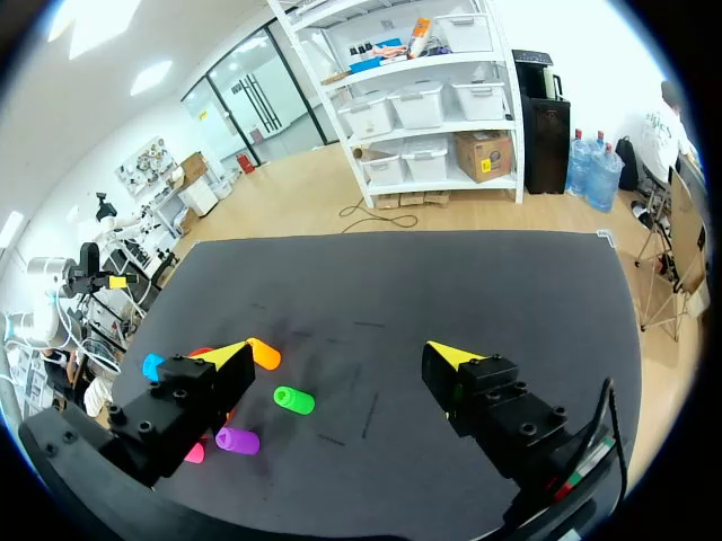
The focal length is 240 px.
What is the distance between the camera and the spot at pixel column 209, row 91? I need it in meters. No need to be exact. About 3.1m.
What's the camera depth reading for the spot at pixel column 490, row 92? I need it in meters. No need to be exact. About 0.8m.
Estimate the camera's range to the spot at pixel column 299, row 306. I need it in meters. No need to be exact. About 0.4m.
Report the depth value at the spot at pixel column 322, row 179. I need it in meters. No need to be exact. About 2.4m.
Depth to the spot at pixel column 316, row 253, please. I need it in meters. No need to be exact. About 0.5m.
